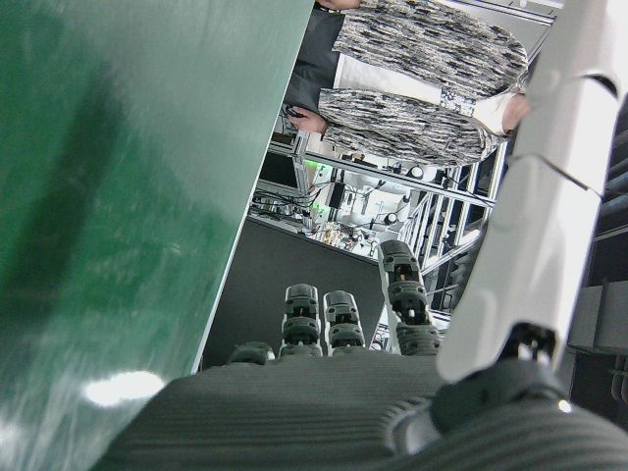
Which has the larger distance to the camera, the spot at x=466, y=152 or the spot at x=247, y=326?
A: the spot at x=247, y=326 B: the spot at x=466, y=152
B: the spot at x=466, y=152
Looking at this photo, what's the depth of the spot at x=6, y=309?
A: 68 millimetres B: 174 millimetres C: 43 millimetres D: 109 millimetres
D: 109 millimetres
how far apart the spot at x=332, y=75 and the spot at x=598, y=119
A: 1509 millimetres B: 819 millimetres
A: 1509 millimetres
From the camera, how far is the spot at x=537, y=233?
A: 81 millimetres B: 133 millimetres C: 218 millimetres
A: 81 millimetres
The spot at x=332, y=75 vs the spot at x=88, y=392: how much deeper into the scene is the first?
A: 1342 millimetres B: 2118 millimetres C: 3343 millimetres
A: 1342 millimetres
